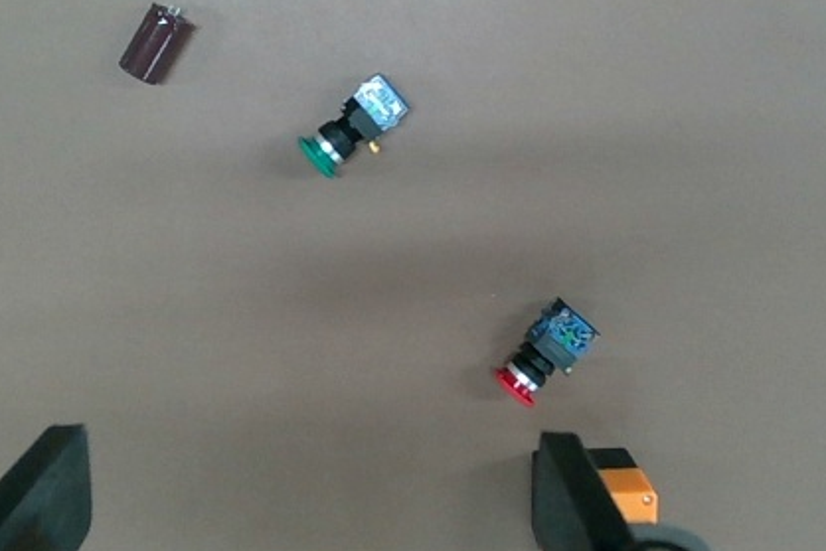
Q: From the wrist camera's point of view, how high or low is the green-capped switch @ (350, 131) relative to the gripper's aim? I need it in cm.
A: up by 4.2 centimetres
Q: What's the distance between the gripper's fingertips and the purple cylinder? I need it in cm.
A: about 42.0 centimetres
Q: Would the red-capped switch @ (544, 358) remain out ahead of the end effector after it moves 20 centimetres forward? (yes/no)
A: yes
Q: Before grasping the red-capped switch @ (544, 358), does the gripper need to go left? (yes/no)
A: no
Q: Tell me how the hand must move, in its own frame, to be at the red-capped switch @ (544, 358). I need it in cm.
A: right by 14.3 centimetres, down by 12.7 centimetres, forward by 39.0 centimetres
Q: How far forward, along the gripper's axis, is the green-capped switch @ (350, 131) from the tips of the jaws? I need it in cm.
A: about 38.6 centimetres
